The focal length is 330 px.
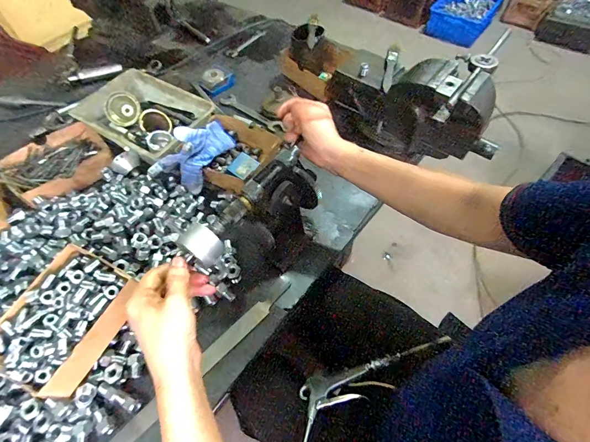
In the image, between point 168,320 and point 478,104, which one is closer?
point 168,320

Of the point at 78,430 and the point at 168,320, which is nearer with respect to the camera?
the point at 168,320

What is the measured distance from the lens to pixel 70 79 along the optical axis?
80.8 centimetres

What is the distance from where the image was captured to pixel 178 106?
2.360ft

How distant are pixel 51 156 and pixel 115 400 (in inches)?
19.14

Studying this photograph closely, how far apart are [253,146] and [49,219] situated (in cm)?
38.2

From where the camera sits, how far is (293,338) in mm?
606

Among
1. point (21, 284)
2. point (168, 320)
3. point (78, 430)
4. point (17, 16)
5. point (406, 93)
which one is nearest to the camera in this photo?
point (168, 320)

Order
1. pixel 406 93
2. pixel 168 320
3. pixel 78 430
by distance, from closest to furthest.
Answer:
pixel 168 320, pixel 78 430, pixel 406 93

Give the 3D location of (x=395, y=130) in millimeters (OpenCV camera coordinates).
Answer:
(202, -182, 667)

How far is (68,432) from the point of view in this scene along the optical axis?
39.7cm

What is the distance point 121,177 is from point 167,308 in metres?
0.432

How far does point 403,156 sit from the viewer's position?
0.702 m

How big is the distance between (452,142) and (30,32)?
2066mm

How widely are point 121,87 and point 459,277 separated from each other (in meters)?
1.144

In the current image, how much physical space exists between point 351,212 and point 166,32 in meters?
0.745

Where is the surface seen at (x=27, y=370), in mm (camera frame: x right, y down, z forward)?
(-299, 167, 370)

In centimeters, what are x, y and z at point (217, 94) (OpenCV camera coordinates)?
(-18.5, -30.3, 79.0)

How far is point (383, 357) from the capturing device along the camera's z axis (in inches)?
22.16

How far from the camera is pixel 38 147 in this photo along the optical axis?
2.106ft

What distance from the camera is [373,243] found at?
124.4cm

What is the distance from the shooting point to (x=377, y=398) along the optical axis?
528 mm

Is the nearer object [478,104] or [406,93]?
[478,104]
